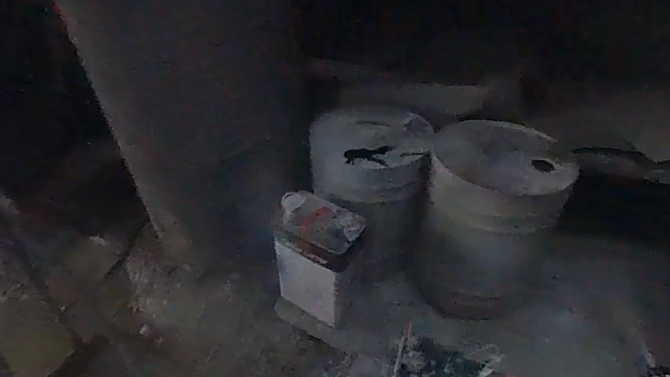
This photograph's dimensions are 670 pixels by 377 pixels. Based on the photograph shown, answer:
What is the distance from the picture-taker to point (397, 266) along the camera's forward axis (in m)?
0.841

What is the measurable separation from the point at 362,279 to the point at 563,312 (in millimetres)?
420

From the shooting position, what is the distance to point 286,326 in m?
0.922

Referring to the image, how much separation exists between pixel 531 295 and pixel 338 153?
50.7cm

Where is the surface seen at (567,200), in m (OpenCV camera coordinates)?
(0.478, 0.024, 0.835)

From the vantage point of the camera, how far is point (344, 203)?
0.796m

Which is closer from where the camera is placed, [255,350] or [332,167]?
[332,167]

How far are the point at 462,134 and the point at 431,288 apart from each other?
0.331 metres

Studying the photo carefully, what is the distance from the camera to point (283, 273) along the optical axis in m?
0.898

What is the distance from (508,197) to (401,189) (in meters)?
0.239

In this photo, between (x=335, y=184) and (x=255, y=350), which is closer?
(x=335, y=184)

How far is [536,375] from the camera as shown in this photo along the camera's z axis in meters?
0.819

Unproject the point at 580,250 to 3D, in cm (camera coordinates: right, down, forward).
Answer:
(50.4, 12.7, 83.3)

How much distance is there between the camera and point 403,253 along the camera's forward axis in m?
0.841

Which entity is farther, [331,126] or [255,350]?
[255,350]

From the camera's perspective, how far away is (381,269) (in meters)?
0.831

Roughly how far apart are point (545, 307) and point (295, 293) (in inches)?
20.97

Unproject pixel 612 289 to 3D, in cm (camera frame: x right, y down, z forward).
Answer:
(55.1, 20.1, 80.5)

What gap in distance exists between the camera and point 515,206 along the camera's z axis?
2.817 feet

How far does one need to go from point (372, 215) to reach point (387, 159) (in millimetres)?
117

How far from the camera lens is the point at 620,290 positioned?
800mm
